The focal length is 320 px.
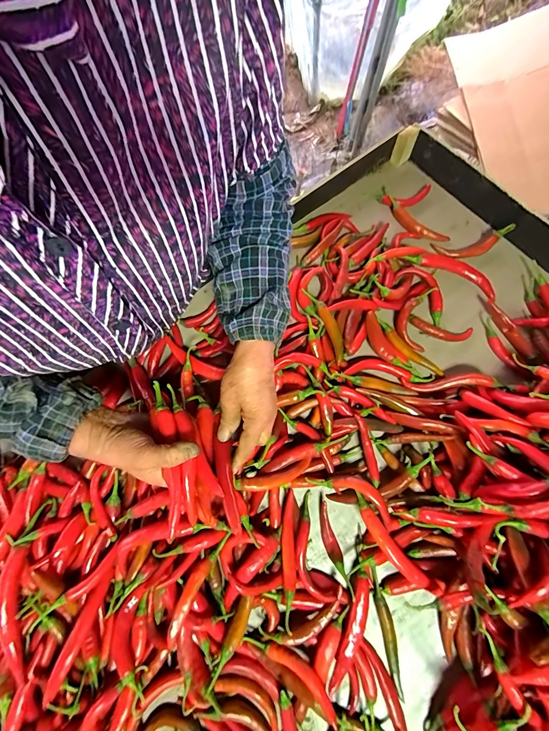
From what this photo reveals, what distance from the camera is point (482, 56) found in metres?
1.112

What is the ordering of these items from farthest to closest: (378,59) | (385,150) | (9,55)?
(378,59) → (385,150) → (9,55)

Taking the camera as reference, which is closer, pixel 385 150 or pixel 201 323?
pixel 201 323

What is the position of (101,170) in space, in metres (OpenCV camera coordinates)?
(-0.100, -0.113, 0.187)

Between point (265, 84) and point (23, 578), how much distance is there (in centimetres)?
56.1

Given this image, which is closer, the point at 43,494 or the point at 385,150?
the point at 43,494

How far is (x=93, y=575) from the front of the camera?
1.268 ft

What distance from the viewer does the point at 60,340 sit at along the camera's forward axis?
0.884 ft

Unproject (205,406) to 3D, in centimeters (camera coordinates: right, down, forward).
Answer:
(-8.3, 5.0, 39.1)

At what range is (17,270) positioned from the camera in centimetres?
20.3

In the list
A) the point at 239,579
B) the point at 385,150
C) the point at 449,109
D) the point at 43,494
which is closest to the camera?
the point at 239,579

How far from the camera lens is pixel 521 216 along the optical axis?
20.04 inches

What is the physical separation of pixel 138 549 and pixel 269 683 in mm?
222

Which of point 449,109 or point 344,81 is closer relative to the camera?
point 449,109

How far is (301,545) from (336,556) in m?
0.051

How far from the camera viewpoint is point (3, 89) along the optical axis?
0.134 metres

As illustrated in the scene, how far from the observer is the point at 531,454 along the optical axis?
14.63 inches

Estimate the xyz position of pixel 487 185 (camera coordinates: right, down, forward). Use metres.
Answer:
(0.349, -0.295, 0.530)

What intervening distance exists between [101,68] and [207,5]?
2.53 inches

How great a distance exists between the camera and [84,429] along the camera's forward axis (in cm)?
32.6

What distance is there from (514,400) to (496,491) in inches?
5.06

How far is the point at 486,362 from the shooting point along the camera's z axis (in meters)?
0.506

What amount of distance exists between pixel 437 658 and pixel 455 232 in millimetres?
629
